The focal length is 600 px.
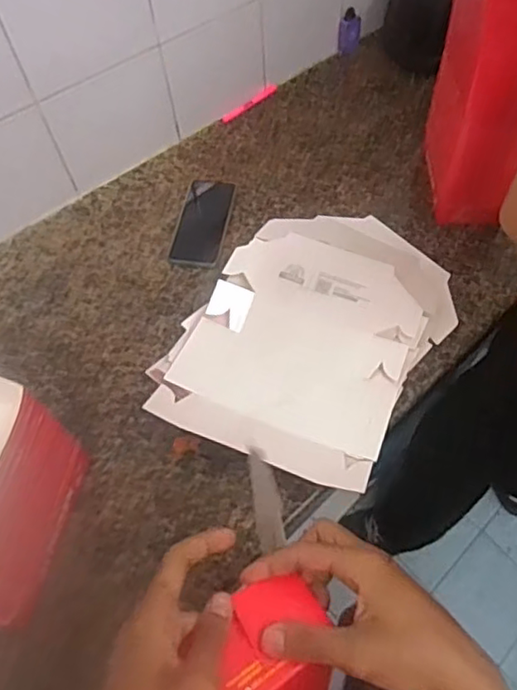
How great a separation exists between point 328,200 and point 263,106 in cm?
25.6

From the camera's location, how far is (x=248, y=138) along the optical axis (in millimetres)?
1060

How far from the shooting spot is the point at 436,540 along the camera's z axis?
1522 mm

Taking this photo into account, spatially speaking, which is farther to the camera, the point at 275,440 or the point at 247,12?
the point at 247,12

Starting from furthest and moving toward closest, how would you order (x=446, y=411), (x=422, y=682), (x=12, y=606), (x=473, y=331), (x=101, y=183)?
1. (x=446, y=411)
2. (x=101, y=183)
3. (x=473, y=331)
4. (x=12, y=606)
5. (x=422, y=682)

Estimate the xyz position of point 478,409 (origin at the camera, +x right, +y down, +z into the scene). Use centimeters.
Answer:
(54.9, 15.9, 147.8)

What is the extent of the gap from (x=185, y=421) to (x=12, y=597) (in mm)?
240

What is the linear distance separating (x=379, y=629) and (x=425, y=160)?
81.4 centimetres

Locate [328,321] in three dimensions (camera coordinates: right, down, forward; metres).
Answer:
(0.100, -0.035, 0.847)

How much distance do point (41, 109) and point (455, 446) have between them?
1.189m

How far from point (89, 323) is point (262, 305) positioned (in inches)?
10.00

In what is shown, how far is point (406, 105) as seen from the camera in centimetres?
107.1

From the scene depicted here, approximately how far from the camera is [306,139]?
105.6cm

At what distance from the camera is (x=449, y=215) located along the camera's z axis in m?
0.933

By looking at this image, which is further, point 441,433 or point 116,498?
point 441,433

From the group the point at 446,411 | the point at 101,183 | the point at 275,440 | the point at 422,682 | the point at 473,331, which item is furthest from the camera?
the point at 446,411

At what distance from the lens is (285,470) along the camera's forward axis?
764 mm

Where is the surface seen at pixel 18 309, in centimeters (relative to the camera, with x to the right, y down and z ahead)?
(-34.6, -5.7, 92.7)

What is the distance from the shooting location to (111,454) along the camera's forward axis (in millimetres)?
820

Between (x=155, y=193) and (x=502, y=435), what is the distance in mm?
1037

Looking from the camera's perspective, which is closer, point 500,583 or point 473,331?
point 473,331

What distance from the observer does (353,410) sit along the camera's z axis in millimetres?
790

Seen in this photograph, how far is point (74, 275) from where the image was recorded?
3.097 feet
